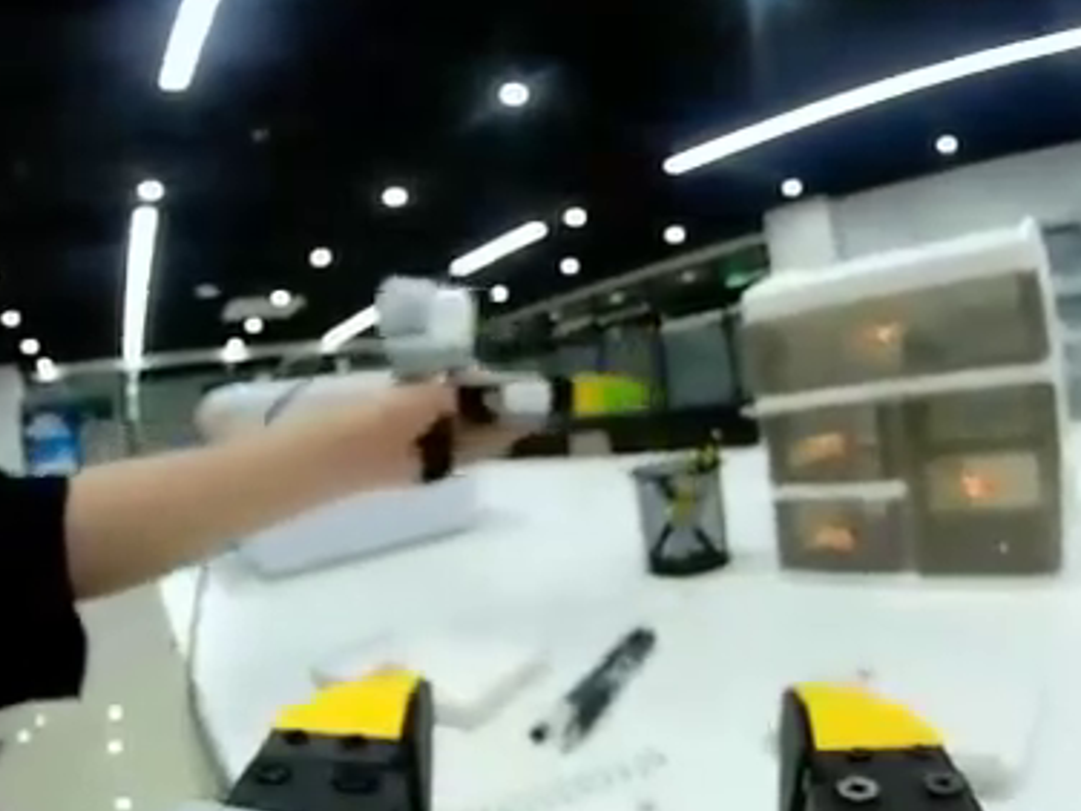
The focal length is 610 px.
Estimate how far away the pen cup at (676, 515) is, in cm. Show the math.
Physical size: about 7.4 cm
Opposite edges: (641, 519), (724, 510)
Apparent size = sqrt((724 - 641)^2 + (519 - 510)^2) = 83 px
Depth = focal length * physical size / apparent size = 610 * 7.4 / 83 = 54.4 cm
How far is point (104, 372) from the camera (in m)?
4.496
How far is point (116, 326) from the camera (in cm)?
447.9
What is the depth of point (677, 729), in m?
0.267
